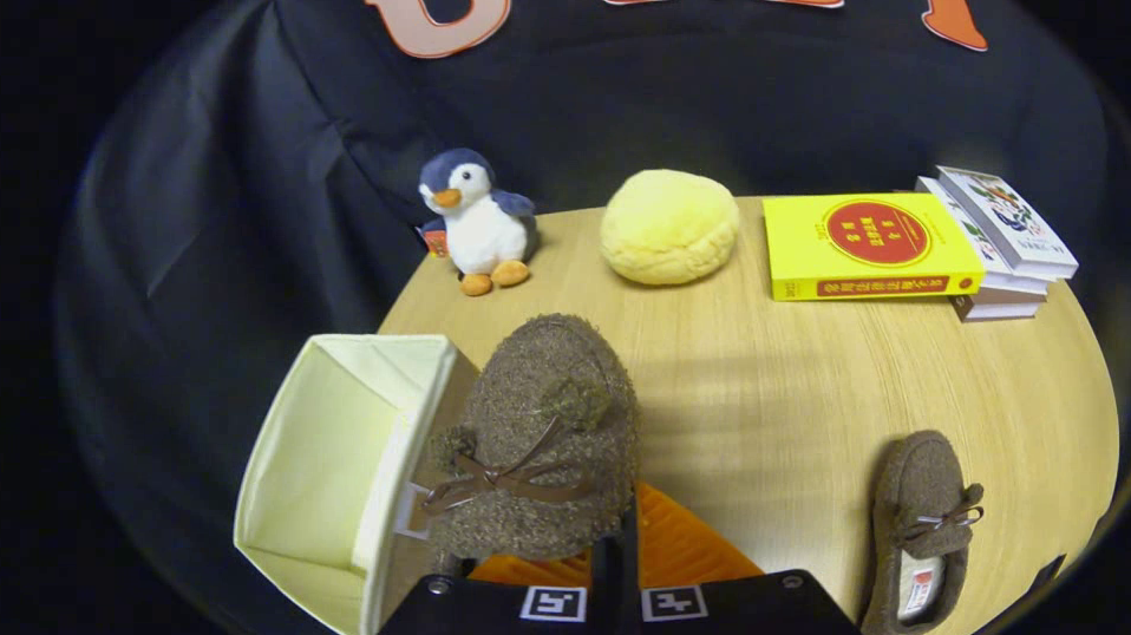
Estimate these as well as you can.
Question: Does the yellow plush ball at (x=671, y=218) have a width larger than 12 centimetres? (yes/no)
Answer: Yes

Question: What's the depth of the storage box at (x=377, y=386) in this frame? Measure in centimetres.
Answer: Around 33.9 centimetres

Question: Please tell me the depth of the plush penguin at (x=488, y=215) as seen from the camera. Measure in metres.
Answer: Around 0.482 metres

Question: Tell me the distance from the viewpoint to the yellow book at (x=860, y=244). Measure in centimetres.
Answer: Around 37.4 centimetres

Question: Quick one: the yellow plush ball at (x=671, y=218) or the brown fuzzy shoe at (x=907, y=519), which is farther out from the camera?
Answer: The yellow plush ball

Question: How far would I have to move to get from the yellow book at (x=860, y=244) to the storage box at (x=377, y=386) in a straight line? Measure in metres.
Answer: Around 0.554 metres

